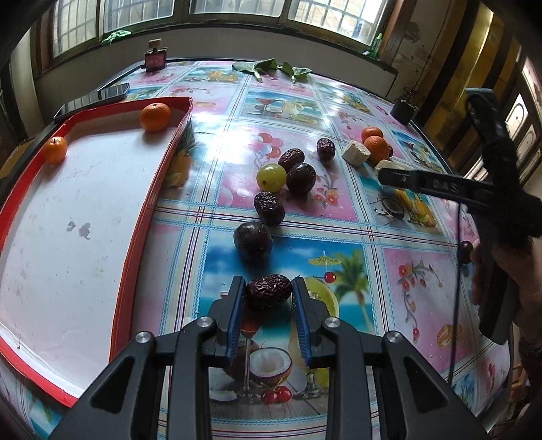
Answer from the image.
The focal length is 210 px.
From the viewpoint of this photo, point <136, 337> is 62 millimetres away.
The camera depth at point <291, 70> is 376 millimetres.
In camera coordinates, point <233, 242> has a depth of 136 millimetres.
Measured from the camera, the farther of point <396, 205> and point <308, 218> is point <396, 205>.
The camera is separated from point <320, 196> by 185 millimetres.
